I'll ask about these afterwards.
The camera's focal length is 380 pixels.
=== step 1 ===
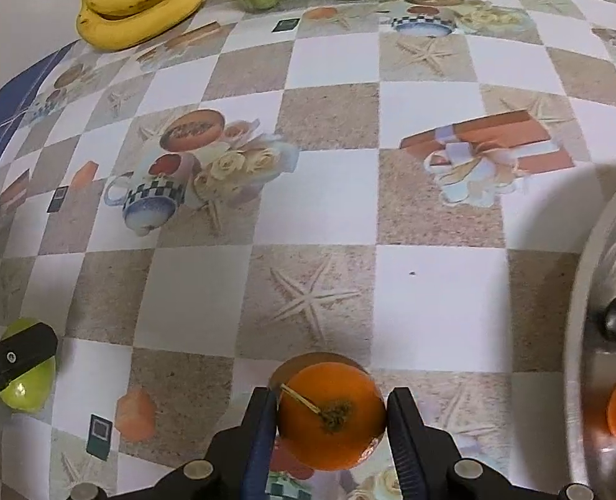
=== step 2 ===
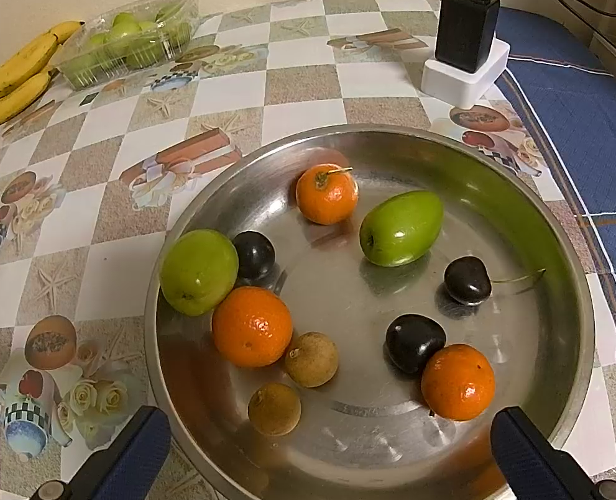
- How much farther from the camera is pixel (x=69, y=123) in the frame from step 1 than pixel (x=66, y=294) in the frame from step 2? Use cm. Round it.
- 9 centimetres
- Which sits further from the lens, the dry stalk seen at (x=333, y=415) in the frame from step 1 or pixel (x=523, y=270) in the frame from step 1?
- pixel (x=523, y=270) in the frame from step 1
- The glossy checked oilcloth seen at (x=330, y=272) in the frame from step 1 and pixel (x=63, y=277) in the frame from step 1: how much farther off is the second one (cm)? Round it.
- about 5 centimetres
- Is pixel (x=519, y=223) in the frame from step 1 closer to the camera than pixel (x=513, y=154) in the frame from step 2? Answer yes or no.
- yes
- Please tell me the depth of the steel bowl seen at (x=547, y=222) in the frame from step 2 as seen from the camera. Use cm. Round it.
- about 19 centimetres
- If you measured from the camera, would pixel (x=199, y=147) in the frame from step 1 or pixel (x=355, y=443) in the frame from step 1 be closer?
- pixel (x=355, y=443) in the frame from step 1
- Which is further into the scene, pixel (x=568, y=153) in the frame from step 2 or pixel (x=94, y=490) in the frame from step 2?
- pixel (x=568, y=153) in the frame from step 2
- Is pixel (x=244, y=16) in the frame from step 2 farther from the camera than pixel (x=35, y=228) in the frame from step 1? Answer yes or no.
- yes
